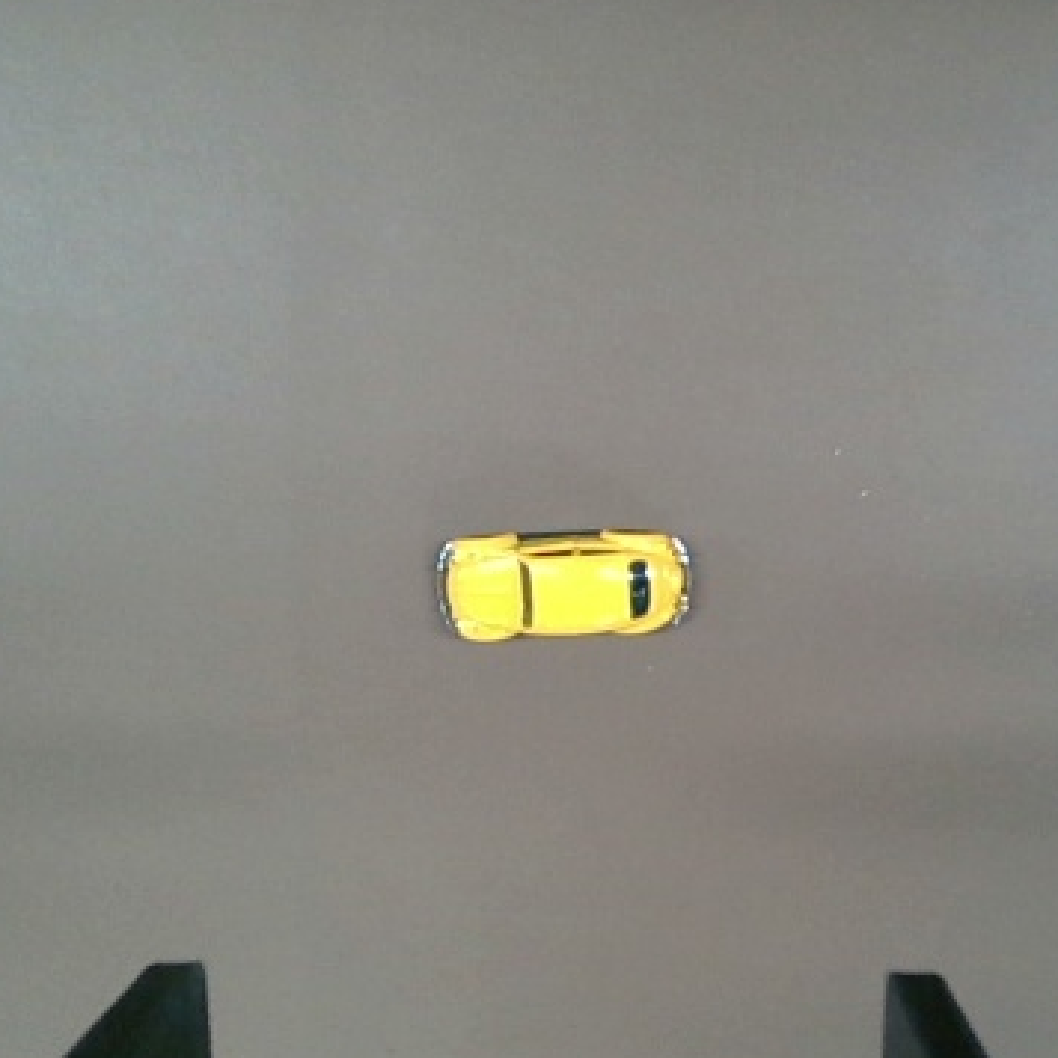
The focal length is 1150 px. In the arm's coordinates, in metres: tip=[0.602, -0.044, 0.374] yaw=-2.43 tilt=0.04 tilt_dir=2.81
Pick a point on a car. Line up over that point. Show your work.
Car: pixel (569, 589)
Going straight down, the gripper lands at: (583, 600)
Error right in the image ≈ -0.007 m
Error up in the image ≈ 0.004 m
Image right, in the arm's axes = (cos(yaw), sin(yaw)) = (cos(-2.43), sin(-2.43)) = (-0.757, -0.653)
Image up, in the arm's axes = (-sin(yaw), cos(yaw)) = (0.653, -0.757)
Move = error right × image right + error up × image up = -0.007 × (-0.757, -0.653) + 0.004 × (0.653, -0.757) = (0.008, 0.002) m
Goal = tip + move = (0.602, -0.044) + (0.008, 0.002) = (0.610, -0.042) m
Distance to move = √(0.008² + 0.002²) = 0.008 m
Lined up already (within 0.02 m)? 0.008 < 0.02, so yes
